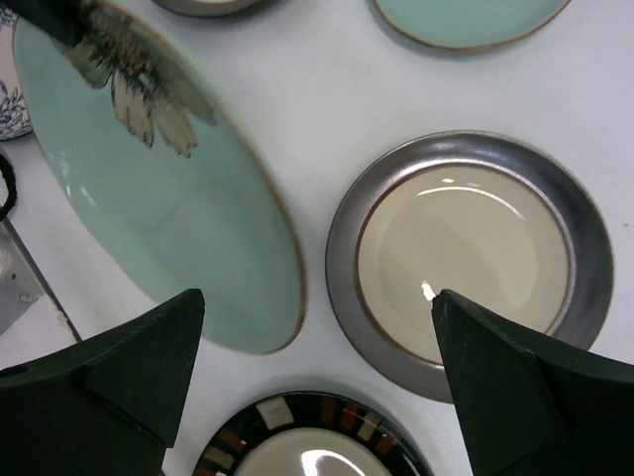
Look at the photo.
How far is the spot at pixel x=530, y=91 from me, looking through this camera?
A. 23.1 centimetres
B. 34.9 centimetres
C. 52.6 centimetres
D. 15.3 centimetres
B
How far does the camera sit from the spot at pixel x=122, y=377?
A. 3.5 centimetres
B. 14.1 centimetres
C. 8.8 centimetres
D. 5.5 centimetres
C
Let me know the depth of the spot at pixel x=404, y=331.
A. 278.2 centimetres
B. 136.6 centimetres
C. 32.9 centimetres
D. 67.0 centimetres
C
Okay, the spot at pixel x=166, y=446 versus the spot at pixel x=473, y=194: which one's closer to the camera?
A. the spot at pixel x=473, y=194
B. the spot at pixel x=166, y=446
B
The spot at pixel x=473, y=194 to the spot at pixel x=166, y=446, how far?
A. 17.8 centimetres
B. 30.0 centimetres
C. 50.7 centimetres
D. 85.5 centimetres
B
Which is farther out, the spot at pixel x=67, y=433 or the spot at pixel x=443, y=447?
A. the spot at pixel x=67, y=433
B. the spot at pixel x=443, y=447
B
